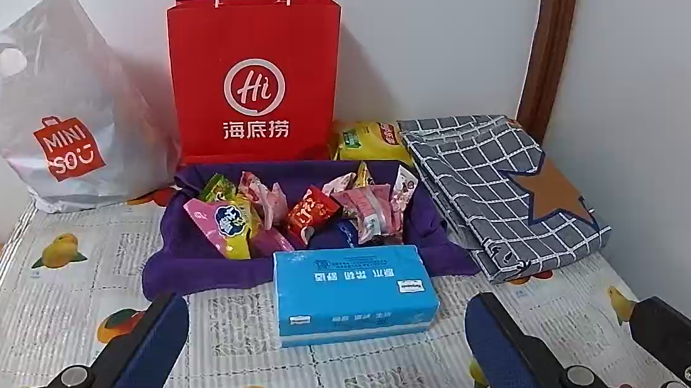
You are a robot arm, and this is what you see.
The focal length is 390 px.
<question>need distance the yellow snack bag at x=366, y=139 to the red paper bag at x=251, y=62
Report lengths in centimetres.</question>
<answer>Estimated: 23.8 centimetres.</answer>
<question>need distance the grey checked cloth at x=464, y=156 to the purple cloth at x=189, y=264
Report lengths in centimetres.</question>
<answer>Estimated: 47.4 centimetres.</answer>
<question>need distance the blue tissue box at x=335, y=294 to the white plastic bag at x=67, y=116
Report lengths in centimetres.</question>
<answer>Estimated: 39.6 centimetres.</answer>
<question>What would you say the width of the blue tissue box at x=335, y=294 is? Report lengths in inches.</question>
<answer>About 3.6 inches.</answer>
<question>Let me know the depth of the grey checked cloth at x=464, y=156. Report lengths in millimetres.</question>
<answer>Its depth is about 633 millimetres.</answer>
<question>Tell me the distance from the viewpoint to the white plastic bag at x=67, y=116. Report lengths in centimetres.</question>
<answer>Its depth is about 40.8 centimetres.</answer>
